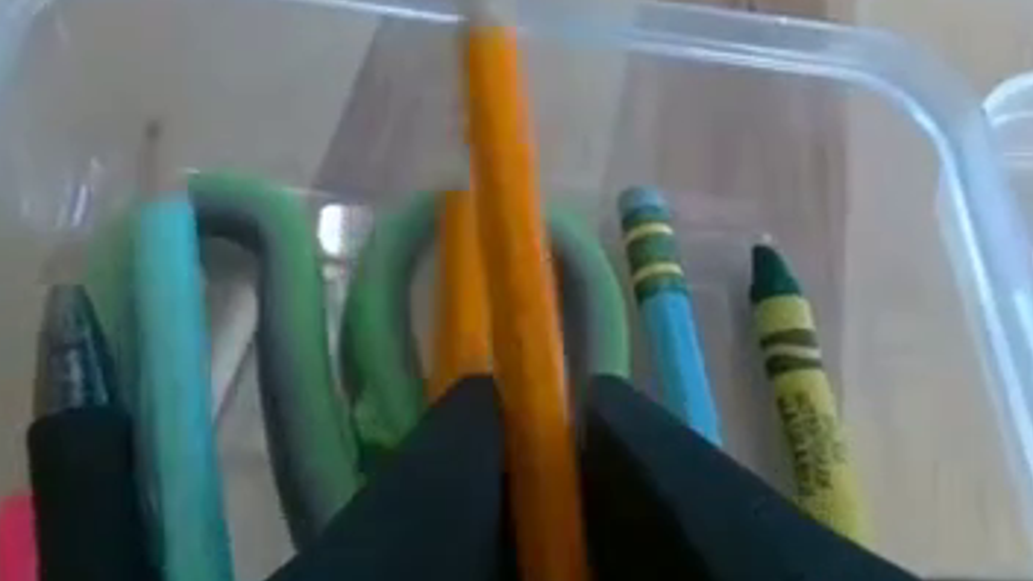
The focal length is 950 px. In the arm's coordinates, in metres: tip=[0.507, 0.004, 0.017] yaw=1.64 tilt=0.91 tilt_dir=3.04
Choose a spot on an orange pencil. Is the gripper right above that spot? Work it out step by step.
Orange pencil: pixel (529, 356)
Going straight down, the gripper lands at: (497, 455)
Gap right in the image ~ -0.007 m, ignoring height (the point only appears right of the landing spot because of the viewpoint)
Gap up in the image ~ -0.003 m
Image right, in the arm's axes = (cos(yaw), sin(yaw)) = (cos(1.64), sin(1.64)) = (-0.069, 0.998)
Image up, in the arm's axes = (-sin(yaw), cos(yaw)) = (-0.998, -0.069)
Move = gap right * image right + gap up * image up = -0.007 * (-0.069, 0.998) + (-0.003) * (-0.998, -0.069) = (0.003, -0.007) m
Target = tip + move = (0.507, 0.004) + (0.003, -0.007) = (0.510, -0.003) m
Distance to move = sqrt(0.003**2 + (-0.007)**2) = 0.008 m
Lined up (within 0.02 m)? 0.008 < 0.02, so yes
